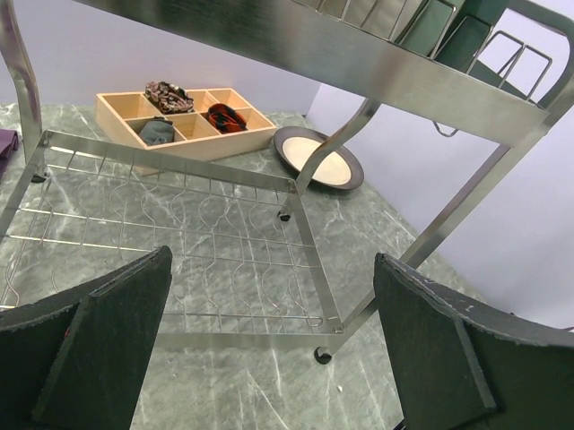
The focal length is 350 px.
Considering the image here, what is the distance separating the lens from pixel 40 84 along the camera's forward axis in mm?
584

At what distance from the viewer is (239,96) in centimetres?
79.7

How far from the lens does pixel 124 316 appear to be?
0.11m

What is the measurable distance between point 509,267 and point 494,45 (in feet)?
1.39

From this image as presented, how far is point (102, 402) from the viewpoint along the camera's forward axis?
0.10m

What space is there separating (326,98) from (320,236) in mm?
488

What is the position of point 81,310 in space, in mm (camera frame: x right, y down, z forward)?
(-50, 23, 85)

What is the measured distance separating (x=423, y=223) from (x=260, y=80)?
1.689 ft

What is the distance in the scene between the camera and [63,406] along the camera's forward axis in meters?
0.08

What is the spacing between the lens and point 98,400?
93 millimetres

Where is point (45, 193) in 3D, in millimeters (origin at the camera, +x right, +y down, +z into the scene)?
(-328, -33, 474)

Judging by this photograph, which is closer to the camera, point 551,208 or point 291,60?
point 291,60

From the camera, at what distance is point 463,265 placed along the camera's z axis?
753 mm

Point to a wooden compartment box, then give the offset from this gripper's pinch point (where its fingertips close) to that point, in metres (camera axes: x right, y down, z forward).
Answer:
[184, 122], offset (-0.184, -0.196, 0.508)

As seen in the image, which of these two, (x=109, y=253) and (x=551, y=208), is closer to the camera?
(x=109, y=253)

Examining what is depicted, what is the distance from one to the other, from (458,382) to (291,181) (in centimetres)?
53.3

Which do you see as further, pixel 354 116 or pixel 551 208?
pixel 551 208

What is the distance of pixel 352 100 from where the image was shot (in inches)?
35.61
